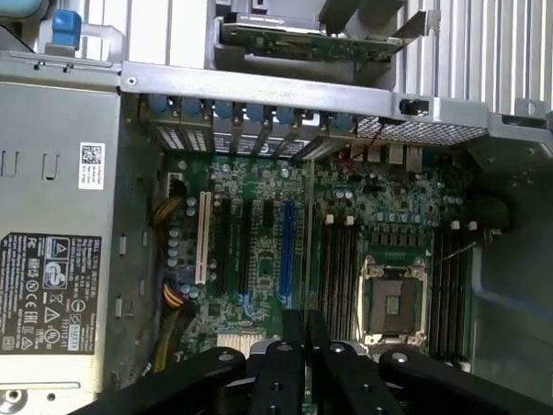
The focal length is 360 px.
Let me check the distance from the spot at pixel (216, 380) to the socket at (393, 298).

12.6 inches

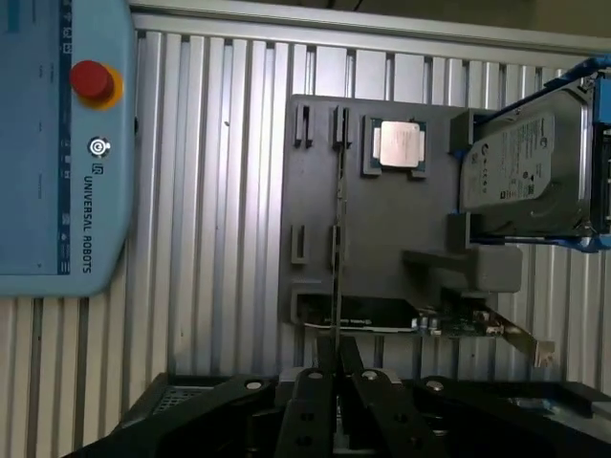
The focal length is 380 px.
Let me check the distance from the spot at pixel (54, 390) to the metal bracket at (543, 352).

15.9 inches

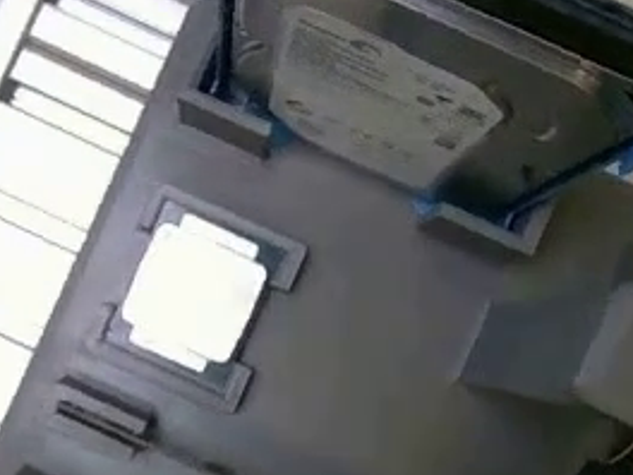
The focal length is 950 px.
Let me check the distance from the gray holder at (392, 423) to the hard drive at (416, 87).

5.5 inches

